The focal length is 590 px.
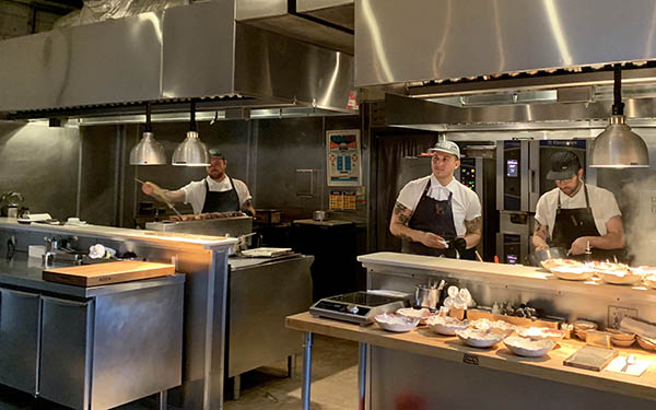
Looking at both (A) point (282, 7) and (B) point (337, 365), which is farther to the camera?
(B) point (337, 365)

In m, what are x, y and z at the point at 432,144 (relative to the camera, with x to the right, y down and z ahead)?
(1.21, -0.69, 6.86)

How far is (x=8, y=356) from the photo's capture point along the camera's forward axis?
3996 mm

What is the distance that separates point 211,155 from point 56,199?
7.77 ft

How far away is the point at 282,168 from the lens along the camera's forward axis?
26.4 ft

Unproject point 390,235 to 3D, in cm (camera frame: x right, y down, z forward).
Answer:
(77, 37, 723)

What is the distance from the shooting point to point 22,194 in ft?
23.1

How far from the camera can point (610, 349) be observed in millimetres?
2652

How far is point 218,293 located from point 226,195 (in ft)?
9.03

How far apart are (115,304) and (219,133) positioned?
16.7ft

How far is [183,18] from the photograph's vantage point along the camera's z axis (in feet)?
13.1

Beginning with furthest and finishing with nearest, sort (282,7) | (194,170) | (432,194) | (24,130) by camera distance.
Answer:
(194,170)
(24,130)
(432,194)
(282,7)

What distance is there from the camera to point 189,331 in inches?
161

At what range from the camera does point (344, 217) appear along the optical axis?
747cm

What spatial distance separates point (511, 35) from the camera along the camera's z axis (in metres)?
2.81

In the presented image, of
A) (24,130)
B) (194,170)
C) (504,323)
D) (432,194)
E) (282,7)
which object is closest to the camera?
(504,323)

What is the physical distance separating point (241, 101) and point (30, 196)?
4.24m

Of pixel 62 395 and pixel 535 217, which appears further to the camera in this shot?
pixel 535 217

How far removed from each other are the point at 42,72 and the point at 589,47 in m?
4.35

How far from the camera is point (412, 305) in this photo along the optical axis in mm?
3385

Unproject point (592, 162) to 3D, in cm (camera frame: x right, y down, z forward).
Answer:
(123, -20, 277)

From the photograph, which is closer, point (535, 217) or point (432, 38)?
point (432, 38)

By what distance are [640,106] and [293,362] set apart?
3.65 metres
